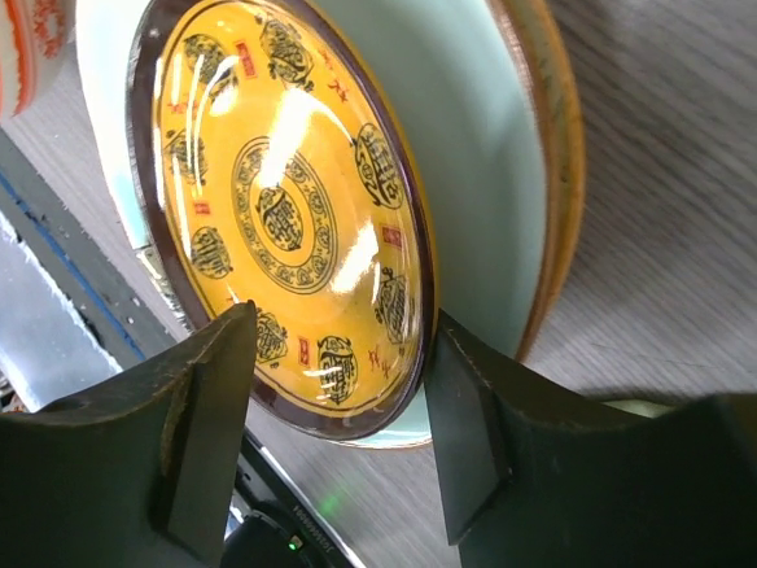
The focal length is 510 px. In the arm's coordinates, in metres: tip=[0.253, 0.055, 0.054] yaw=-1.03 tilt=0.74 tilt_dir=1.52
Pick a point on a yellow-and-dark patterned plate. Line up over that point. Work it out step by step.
Yellow-and-dark patterned plate: pixel (283, 199)
Where the gripper would land: (353, 303)
Gap right in the picture ≈ -0.032 m
Gap up in the picture ≈ 0.025 m
Picture right, in the arm's axes = (cos(yaw), sin(yaw)) = (cos(-1.03), sin(-1.03)) = (0.515, -0.857)
Picture up, in the arm's axes = (-sin(yaw), cos(yaw)) = (0.857, 0.515)
Move = gap right · picture right + gap up · picture up = -0.032 · (0.515, -0.857) + 0.025 · (0.857, 0.515) = (0.005, 0.040) m
Goal = tip + move = (0.253, 0.055) + (0.005, 0.040) = (0.258, 0.095) m
Length of the move = √(0.005² + 0.040²) = 0.040 m
Lined up before moving (within 0.02 m)? 0.040 ≥ 0.02, so no
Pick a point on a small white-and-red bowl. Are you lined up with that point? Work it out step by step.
Small white-and-red bowl: pixel (0, 0)
Where the gripper would land: (353, 303)
Gap right in the picture ≈ -0.151 m
Gap up in the picture ≈ 0.081 m
Picture right, in the arm's axes = (cos(yaw), sin(yaw)) = (cos(-1.03), sin(-1.03)) = (0.515, -0.857)
Picture up, in the arm's axes = (-sin(yaw), cos(yaw)) = (0.857, 0.515)
Move = gap right · picture right + gap up · picture up = -0.151 · (0.515, -0.857) + 0.081 · (0.857, 0.515) = (-0.008, 0.171) m
Goal = tip + move = (0.253, 0.055) + (-0.008, 0.171) = (0.245, 0.226) m
Length of the move = √((-0.008)² + 0.171²) = 0.171 m
Lined up (within 0.02 m)? 0.171 ≥ 0.02, so no
